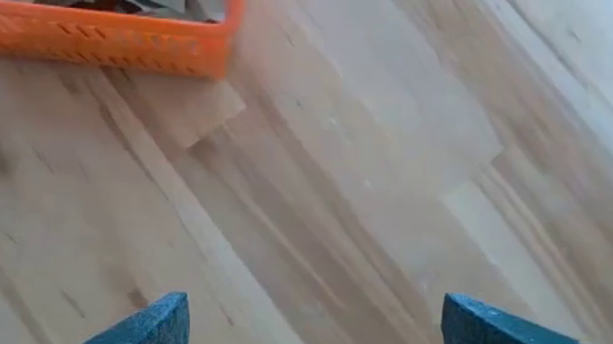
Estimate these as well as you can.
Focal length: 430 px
With a tolerance of 5 centimeters, is the gripper pointed at the orange tray at (x=20, y=29)?
no
How far ahead of the fingertips is the orange tray at (x=20, y=29), measured along the gripper's pointing direction (centimetres)?
9.2 centimeters
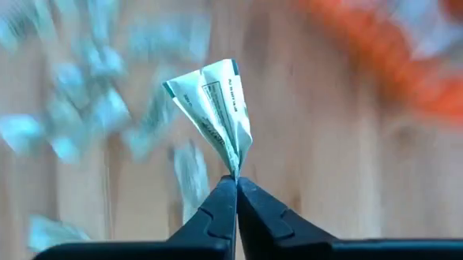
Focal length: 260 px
How far ahead of the fingertips is the orange tray at (x=374, y=40), measured along the gripper's pointing direction (centimetres)?
6.3 centimeters
